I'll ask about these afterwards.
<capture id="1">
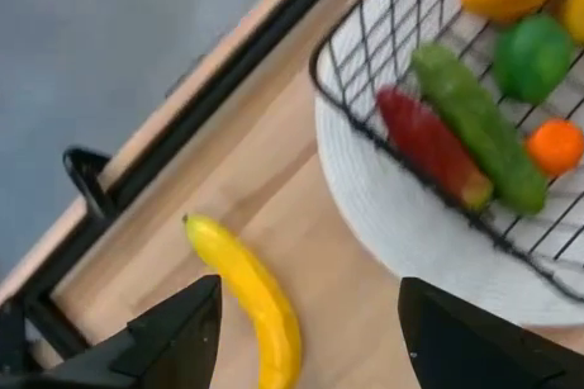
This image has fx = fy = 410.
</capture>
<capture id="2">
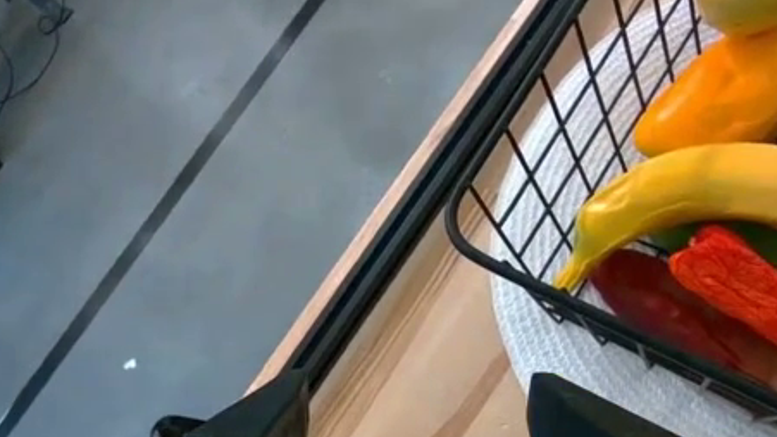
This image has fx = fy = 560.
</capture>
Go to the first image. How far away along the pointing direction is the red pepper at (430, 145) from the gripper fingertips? Approximately 234 millimeters
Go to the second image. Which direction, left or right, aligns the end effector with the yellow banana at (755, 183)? Right
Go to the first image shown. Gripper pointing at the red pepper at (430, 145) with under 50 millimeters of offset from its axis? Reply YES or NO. NO
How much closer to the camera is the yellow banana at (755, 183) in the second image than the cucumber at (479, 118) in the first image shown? 84 millimeters
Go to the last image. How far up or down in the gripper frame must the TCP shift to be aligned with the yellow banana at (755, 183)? 22 millimeters up
